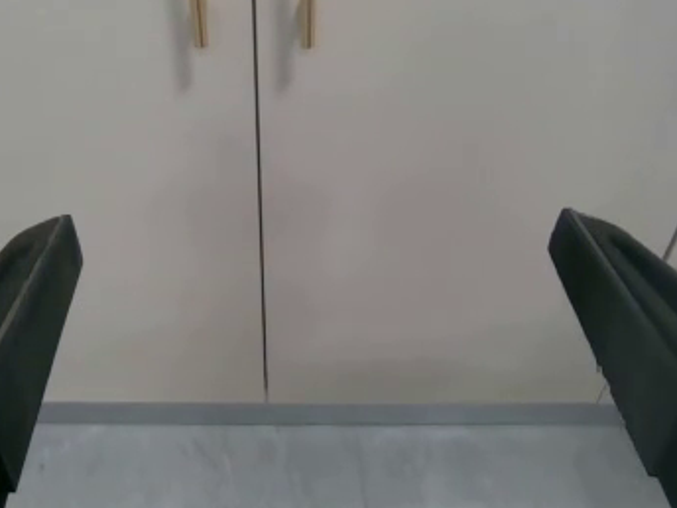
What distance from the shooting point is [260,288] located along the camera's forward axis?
0.658 m

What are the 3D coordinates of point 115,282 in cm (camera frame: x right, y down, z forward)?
(-23.1, 2.9, 63.9)

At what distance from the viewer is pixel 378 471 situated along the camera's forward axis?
2.703ft

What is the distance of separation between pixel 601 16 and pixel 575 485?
0.573 m

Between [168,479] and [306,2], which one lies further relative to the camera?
[168,479]

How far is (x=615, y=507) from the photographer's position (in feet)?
2.660

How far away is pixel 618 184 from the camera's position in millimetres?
611

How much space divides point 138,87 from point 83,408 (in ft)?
1.616

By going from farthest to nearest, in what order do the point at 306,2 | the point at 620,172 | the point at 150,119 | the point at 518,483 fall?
the point at 518,483 > the point at 620,172 > the point at 150,119 > the point at 306,2

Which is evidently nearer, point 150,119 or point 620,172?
point 150,119

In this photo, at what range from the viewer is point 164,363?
2.347ft

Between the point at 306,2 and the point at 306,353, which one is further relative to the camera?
the point at 306,353

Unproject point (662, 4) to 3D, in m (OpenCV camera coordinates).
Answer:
(0.241, -0.188, 0.512)

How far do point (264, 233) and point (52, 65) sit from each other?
0.238 meters

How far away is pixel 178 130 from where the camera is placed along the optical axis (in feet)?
1.776

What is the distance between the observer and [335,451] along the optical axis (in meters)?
0.837

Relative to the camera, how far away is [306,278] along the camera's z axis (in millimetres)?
654

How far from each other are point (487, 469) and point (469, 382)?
0.146m

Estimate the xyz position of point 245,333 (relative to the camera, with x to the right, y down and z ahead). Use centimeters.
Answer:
(-10.5, 8.7, 69.6)

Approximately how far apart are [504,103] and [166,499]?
59.5cm

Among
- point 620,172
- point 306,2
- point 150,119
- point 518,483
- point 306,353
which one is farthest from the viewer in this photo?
point 518,483

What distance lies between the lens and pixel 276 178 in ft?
1.898

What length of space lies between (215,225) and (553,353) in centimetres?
40.7
